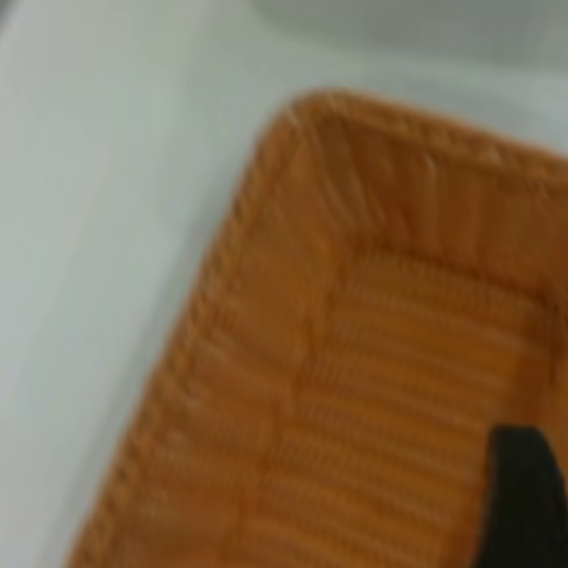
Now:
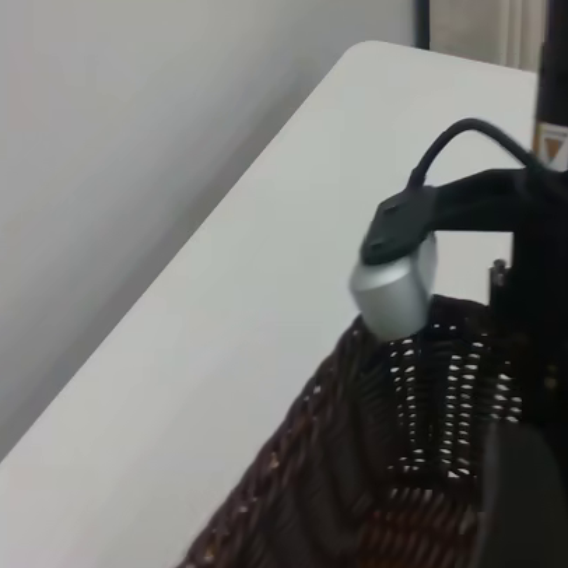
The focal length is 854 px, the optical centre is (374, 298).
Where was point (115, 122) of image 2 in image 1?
out of view
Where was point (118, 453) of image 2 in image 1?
[75, 103]
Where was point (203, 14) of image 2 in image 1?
out of view
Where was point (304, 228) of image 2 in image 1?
out of view
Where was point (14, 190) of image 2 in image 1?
out of view
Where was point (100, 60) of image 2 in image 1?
out of view
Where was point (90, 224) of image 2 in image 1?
out of view
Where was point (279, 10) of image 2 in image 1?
out of view
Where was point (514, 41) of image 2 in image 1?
out of view
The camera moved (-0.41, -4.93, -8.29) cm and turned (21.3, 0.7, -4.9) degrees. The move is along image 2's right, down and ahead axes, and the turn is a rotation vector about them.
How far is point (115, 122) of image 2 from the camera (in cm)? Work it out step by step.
In image 1: out of view, so can't triangulate
Depth by eye: about 78.8 cm
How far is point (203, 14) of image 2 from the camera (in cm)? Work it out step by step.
In image 1: out of view, so can't triangulate
Depth by eye: about 85.8 cm
